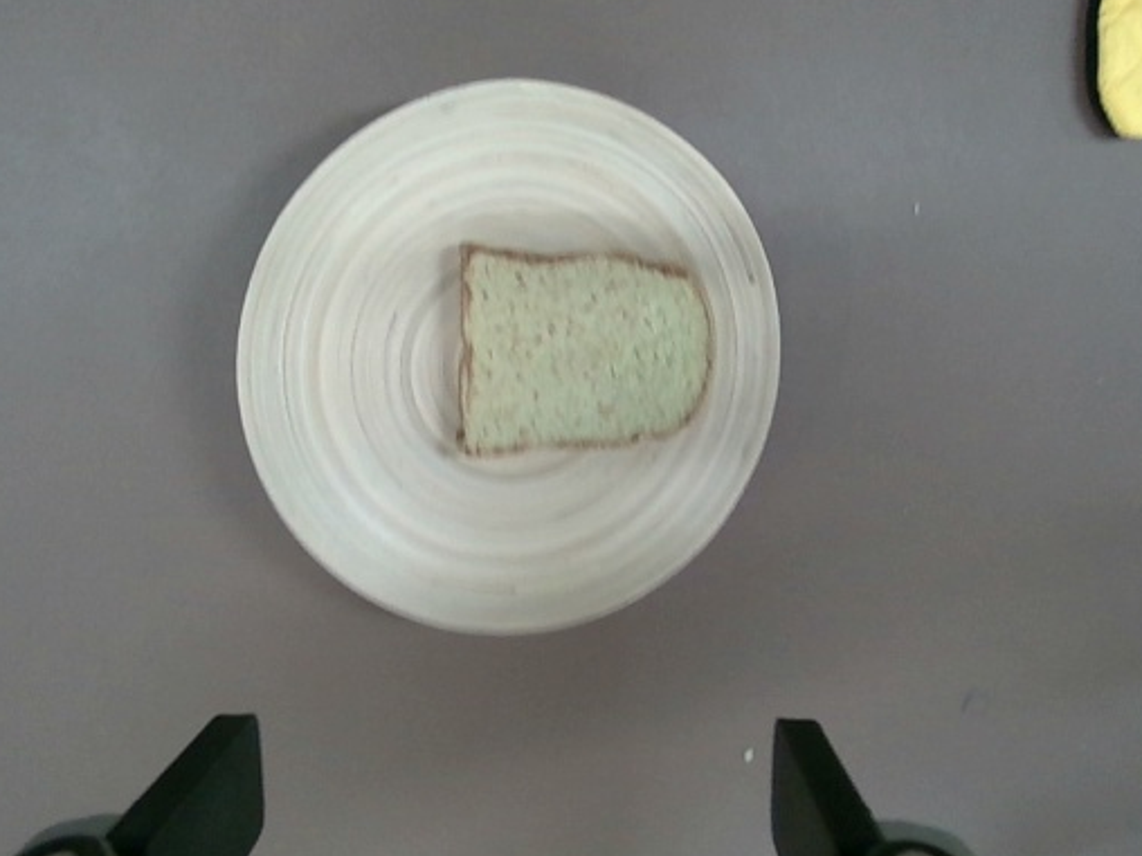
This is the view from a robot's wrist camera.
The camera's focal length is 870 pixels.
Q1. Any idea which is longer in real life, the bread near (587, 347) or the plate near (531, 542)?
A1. the plate

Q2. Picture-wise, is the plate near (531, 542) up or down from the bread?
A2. down

